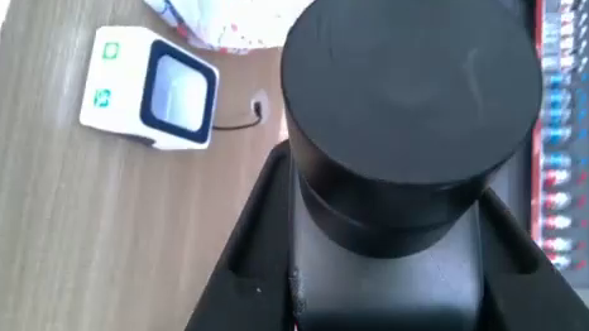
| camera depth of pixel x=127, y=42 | 38.9 cm. |
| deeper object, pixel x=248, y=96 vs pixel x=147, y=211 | Pixel x=248, y=96. |
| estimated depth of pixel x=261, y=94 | 69.9 cm. |
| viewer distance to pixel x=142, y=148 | 47.4 cm. |
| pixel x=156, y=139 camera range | 44.1 cm. |
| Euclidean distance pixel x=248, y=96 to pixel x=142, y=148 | 23.1 cm. |
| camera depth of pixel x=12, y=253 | 35.7 cm. |
